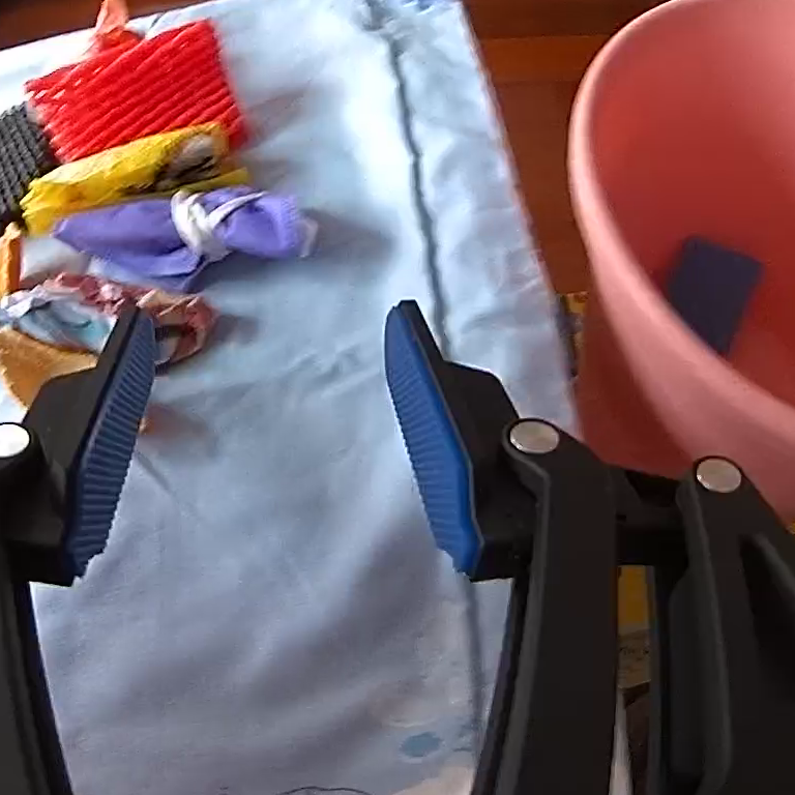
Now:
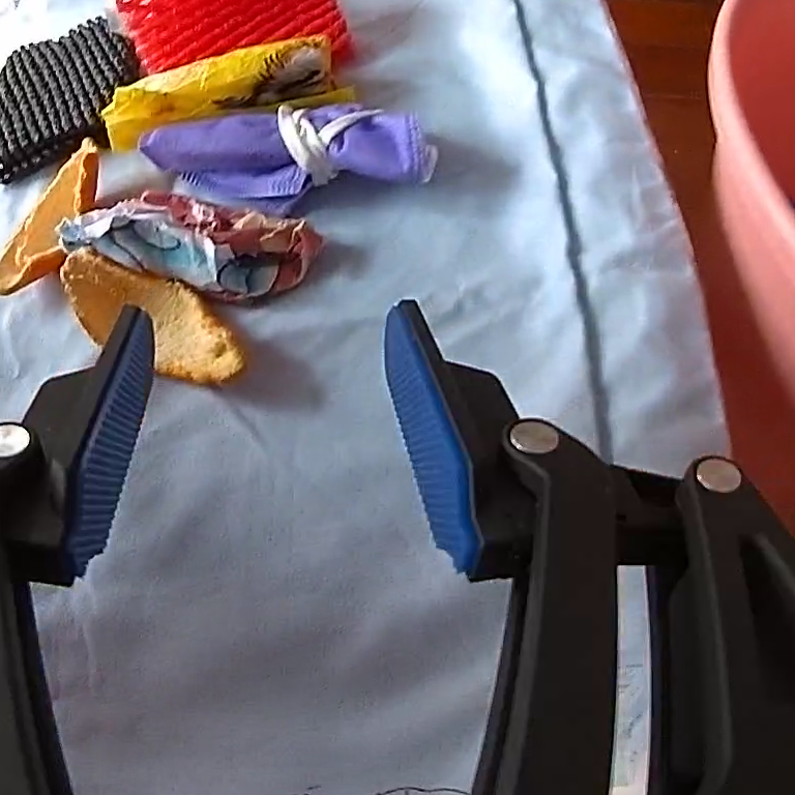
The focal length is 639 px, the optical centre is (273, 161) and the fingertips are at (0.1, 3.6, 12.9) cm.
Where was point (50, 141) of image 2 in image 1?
out of view
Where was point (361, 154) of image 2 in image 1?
[245, 235]
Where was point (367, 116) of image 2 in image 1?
[252, 199]
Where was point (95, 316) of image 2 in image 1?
[24, 384]
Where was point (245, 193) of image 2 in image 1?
[149, 271]
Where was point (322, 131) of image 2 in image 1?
[211, 215]
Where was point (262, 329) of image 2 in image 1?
[163, 394]
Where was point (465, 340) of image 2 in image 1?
[340, 397]
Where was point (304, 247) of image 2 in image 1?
[199, 320]
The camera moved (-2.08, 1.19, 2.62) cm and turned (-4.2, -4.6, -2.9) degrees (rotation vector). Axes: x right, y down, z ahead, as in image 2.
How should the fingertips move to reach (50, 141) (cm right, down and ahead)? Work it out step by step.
In image 1: out of view, so can't triangulate
Estimated depth ≈ 26.8 cm
Right of the camera ≈ -9.8 cm
Down from the camera ≈ -0.9 cm
From the fingertips = (right, down, depth) − fingertips = (-9.8, -0.9, 26.8) − (0.1, 3.6, 12.9) = (-9.9, -4.5, 13.9) cm
Is that point where the fingertips would close? no
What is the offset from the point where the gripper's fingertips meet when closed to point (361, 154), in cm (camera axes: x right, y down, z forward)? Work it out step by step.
In image 1: (245, 235)
Lens distortion: small
With the camera's turn undone = (245, 235) rotated by (4.2, 4.6, 2.9) degrees = (294, 188)
Shift in x = 294 − 361 = -67 px
Pixels from centre = 294 − 273 = 21 px
Depth = (focal length × move right − pixels from centre × move ahead) / shift = (639 × (-2.08) − 21 × 2.62) / (-67) = (-1329.12 − 55.02) / (-67) = -1384.14 / (-67) = 20.7 cm
Right of the camera = (x − centre x) × depth / focal length = (361 − 273) × 20.7 / 639 = 2.9 cm
Down from the camera = (y − centre y) × depth / focal length = (154 − 161) × 20.7 / 639 = -0.2 cm
From the fingertips = (right, down, depth) − fingertips = (2.9, -0.2, 20.7) − (0.1, 3.6, 12.9) = (2.8, -3.8, 7.8) cm
Is that point where the fingertips would close? no
